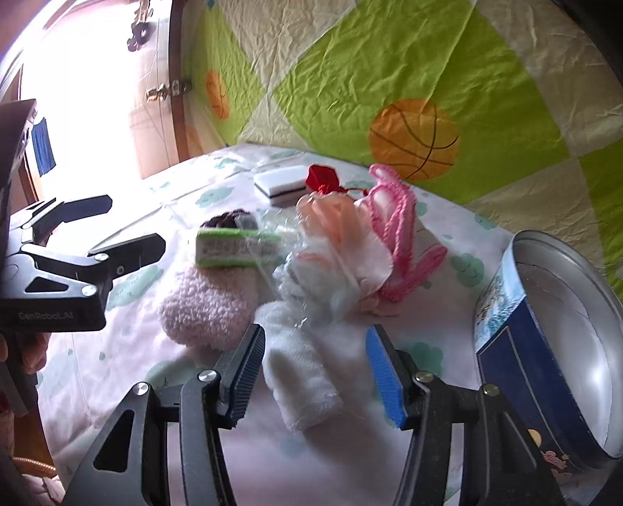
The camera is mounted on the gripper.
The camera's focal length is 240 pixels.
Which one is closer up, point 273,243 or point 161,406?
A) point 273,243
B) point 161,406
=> B
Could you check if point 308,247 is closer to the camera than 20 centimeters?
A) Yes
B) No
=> A
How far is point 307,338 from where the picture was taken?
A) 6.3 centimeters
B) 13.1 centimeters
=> B
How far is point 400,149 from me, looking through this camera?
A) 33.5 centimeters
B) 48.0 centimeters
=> A
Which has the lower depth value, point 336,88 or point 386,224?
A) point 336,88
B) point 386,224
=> B
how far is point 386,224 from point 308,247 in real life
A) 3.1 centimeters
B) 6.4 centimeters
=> B
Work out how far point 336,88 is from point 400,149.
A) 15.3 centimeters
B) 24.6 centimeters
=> A
